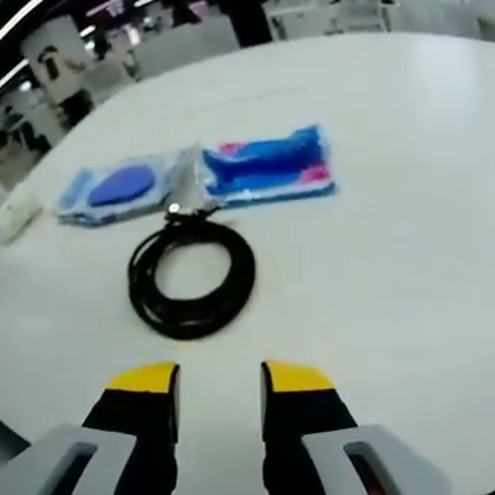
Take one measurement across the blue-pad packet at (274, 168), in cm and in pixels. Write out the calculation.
Actual span ~ 13.3 cm
Endpoints: (201, 184), (328, 158)
Span in pixels = sqrt((328 - 201)**2 + (184 - 158)**2) = 130 px
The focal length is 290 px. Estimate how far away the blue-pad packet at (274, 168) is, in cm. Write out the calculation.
Depth = focal length * actual span / span in pixels = 290 * 13.3 / 130 = 29.7 cm
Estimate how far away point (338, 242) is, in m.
0.204
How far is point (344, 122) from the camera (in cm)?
31.9
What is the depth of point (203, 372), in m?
0.170
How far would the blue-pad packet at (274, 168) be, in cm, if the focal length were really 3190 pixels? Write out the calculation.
Depth = focal length * actual span / span in pixels = 3190 * 13.3 / 130 = 326.4 cm
